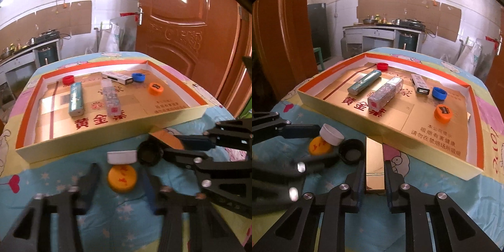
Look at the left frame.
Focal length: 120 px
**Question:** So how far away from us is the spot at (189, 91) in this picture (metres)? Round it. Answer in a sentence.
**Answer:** The spot at (189, 91) sits about 0.21 meters away.

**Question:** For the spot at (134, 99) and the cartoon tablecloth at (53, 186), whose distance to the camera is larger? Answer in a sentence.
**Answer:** The spot at (134, 99) is more distant.

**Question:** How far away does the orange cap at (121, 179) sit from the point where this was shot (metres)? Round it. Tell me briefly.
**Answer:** Depth: 0.11 meters.

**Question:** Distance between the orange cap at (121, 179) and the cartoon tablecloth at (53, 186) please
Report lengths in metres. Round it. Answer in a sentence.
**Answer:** The distance is about 0.08 meters.

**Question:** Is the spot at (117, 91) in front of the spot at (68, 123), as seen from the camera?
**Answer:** Nope

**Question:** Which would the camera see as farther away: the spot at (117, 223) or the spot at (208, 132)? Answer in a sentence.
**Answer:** I think the spot at (208, 132).

